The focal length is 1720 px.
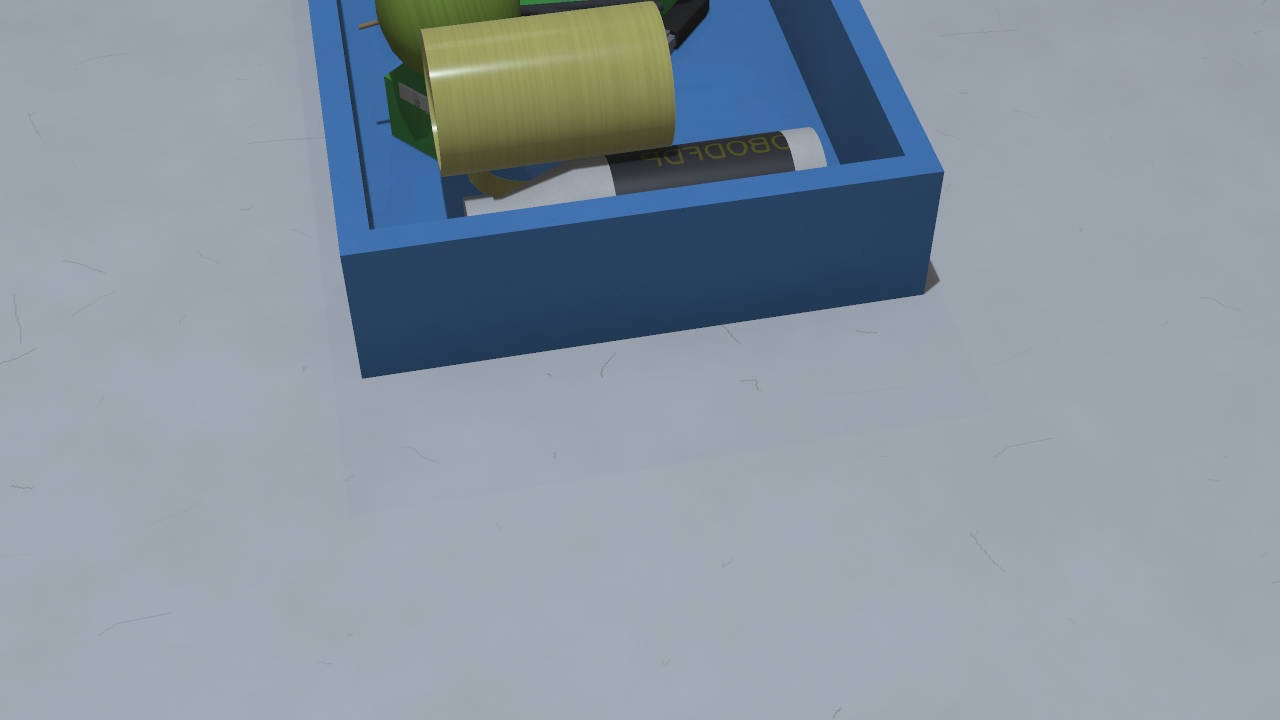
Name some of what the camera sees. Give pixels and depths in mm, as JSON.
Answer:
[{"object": "plug", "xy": [683, 20], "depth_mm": 915}]

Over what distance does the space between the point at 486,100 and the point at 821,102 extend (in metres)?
0.207

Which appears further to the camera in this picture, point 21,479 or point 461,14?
point 461,14

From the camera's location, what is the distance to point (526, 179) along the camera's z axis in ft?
2.776

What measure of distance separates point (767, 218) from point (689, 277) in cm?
4.4

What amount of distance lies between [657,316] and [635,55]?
116 mm

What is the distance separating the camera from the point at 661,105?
755 millimetres

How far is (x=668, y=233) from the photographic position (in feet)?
2.407

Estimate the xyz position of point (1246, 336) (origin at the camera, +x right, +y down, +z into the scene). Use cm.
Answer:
(27.5, -1.1, 77.6)

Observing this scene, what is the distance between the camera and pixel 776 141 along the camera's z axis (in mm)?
786

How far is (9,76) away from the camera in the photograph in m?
0.908

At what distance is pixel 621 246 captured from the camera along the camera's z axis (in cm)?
73.4

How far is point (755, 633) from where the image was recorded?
0.668m

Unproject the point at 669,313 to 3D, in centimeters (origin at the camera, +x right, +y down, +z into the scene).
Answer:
(1.3, -2.1, 77.0)

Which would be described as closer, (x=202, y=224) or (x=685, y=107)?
(x=202, y=224)

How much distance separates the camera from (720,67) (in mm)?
907

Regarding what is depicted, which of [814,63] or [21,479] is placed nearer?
[21,479]

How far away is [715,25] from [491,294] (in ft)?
0.881
